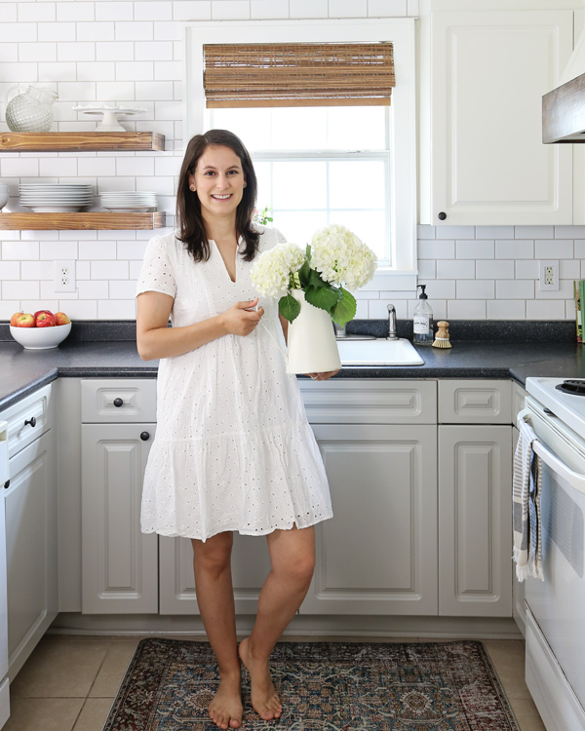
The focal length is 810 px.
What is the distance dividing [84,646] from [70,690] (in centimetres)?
31

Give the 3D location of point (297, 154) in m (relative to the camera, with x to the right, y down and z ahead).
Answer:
(0.02, -0.91, 3.49)

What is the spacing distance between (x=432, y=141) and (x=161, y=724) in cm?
222

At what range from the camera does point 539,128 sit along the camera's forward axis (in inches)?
118

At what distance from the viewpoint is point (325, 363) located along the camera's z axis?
86.3 inches

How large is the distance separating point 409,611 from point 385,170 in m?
1.84

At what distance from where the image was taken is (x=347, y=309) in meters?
2.14

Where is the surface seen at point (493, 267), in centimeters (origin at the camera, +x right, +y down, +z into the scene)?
(86, -42, 342)

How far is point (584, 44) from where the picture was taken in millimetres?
2049

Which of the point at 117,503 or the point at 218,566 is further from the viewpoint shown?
the point at 117,503

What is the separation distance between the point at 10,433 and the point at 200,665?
3.40 ft

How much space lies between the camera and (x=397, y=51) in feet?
10.9

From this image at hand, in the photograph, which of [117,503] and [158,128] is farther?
[158,128]

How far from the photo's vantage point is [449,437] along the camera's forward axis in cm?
279

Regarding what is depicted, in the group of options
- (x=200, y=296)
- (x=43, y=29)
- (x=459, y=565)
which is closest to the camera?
(x=200, y=296)

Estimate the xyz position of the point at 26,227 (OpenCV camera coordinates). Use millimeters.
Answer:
(-1065, -553, 3230)

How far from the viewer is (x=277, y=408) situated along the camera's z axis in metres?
2.31

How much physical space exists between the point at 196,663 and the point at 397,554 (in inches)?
31.1

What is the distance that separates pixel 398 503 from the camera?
2.83 m

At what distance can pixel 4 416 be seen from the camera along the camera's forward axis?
2338 mm

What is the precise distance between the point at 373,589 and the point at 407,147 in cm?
179

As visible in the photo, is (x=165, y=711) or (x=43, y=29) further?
(x=43, y=29)

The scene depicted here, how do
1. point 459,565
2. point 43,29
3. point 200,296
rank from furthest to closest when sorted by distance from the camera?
point 43,29, point 459,565, point 200,296
